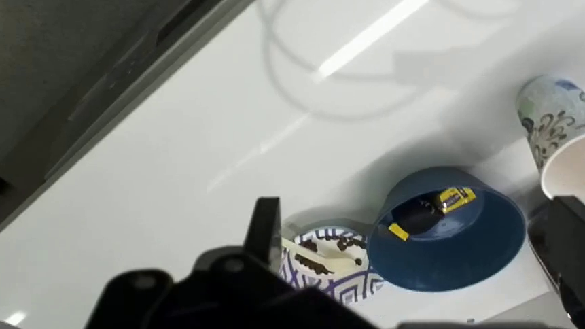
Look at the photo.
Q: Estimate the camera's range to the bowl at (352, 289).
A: 25.7 inches
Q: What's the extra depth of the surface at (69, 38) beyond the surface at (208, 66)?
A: 41.7 inches
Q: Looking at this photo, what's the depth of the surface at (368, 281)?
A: 25.3 inches
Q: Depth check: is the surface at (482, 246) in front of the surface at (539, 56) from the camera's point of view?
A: no
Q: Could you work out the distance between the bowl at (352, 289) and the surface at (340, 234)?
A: 3.7 inches
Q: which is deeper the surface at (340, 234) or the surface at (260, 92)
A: the surface at (340, 234)
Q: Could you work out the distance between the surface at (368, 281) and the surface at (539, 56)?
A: 13.4 inches
